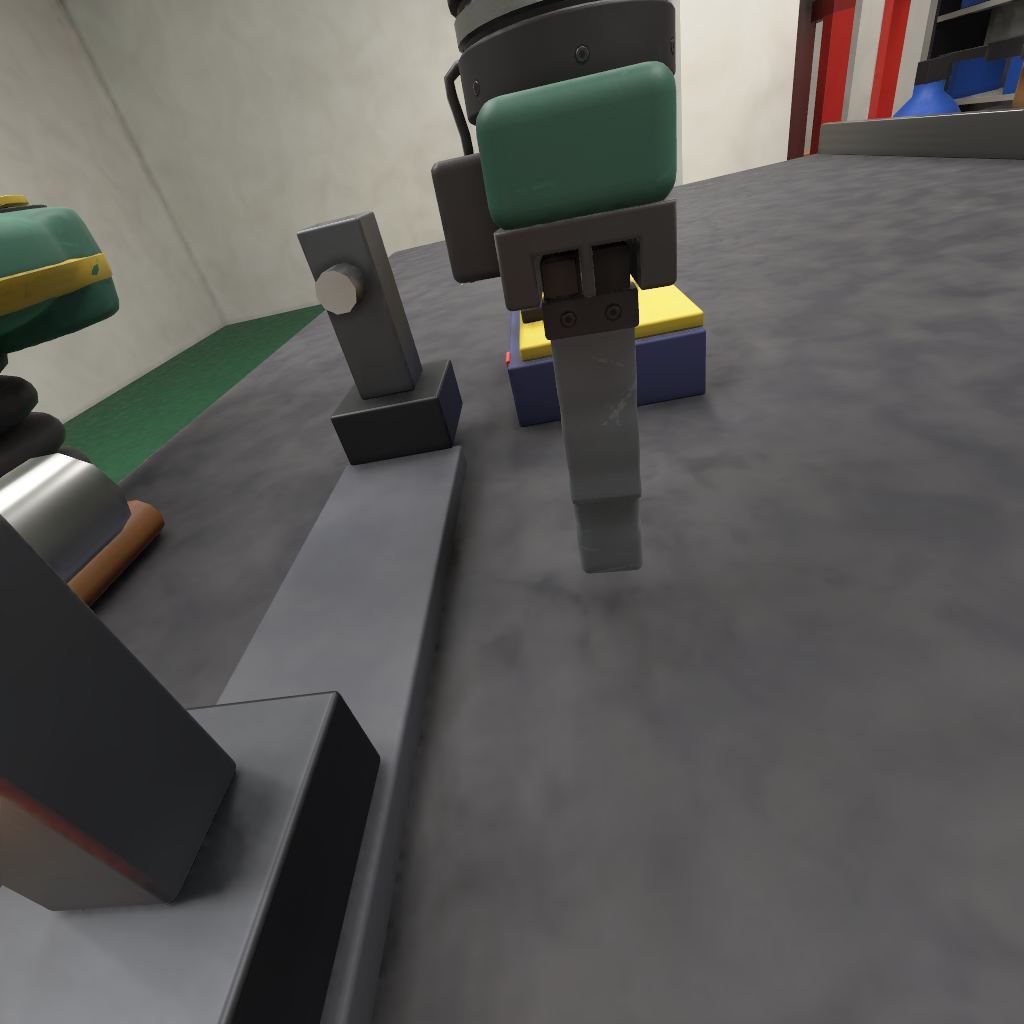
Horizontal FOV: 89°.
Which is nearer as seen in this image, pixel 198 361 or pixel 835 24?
pixel 835 24

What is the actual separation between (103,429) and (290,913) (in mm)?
4713

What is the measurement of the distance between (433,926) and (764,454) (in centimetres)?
25.8

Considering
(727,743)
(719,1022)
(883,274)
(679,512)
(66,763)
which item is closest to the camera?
(66,763)

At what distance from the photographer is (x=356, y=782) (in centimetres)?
14.5

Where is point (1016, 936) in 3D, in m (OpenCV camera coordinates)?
(0.112, 0.094, 0.115)

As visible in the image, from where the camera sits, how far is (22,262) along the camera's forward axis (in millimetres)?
351

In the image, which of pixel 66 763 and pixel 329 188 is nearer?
pixel 66 763

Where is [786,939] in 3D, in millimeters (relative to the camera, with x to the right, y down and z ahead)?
(65, 101, 122)

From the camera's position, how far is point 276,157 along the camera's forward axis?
5374 mm

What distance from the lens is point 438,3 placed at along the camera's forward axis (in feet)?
15.380

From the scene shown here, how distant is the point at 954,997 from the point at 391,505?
0.865 ft

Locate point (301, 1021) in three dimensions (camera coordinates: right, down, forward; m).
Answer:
(-0.044, 0.106, 0.107)

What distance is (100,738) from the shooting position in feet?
0.314

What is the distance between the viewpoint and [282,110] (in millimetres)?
5149

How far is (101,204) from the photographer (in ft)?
15.799

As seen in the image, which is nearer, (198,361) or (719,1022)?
(719,1022)

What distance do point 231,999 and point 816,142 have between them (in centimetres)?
381.9

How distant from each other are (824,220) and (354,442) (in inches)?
28.48

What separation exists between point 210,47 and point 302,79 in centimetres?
84.9

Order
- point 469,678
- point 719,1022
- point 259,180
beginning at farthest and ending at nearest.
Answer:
1. point 259,180
2. point 469,678
3. point 719,1022

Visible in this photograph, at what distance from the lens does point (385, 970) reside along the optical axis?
0.133 m

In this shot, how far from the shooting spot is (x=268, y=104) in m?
5.124
